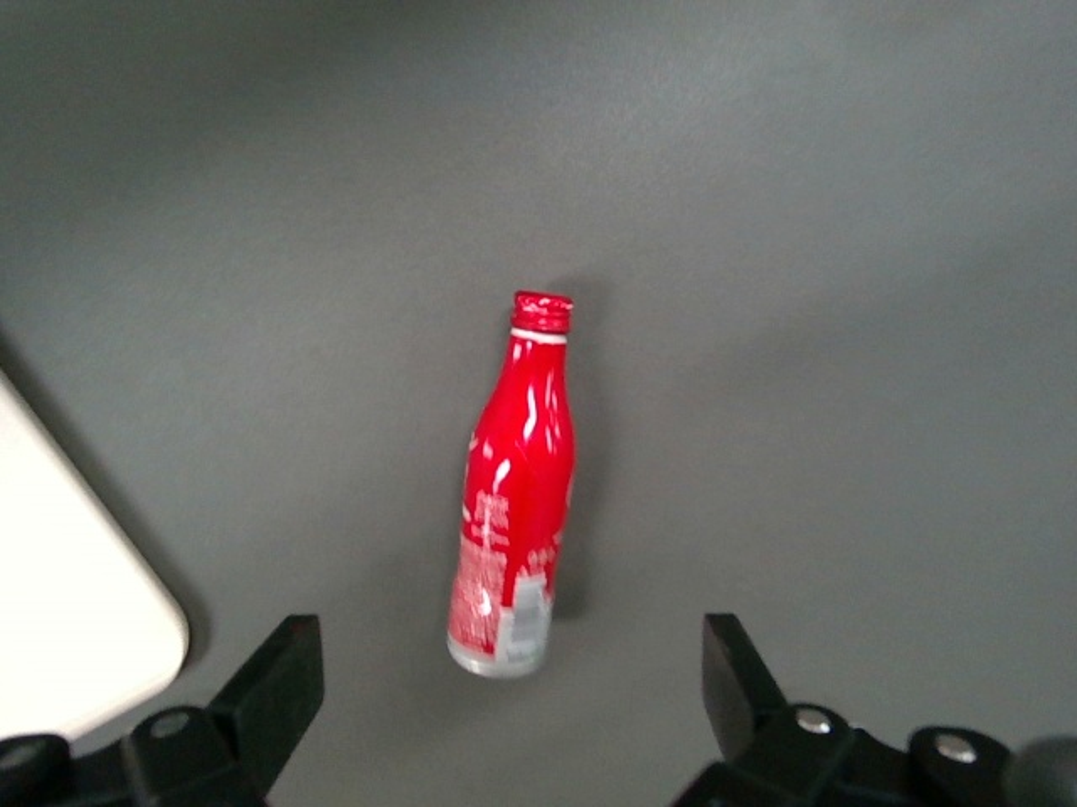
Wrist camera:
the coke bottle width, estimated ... 4.9 cm
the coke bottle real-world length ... 18.3 cm
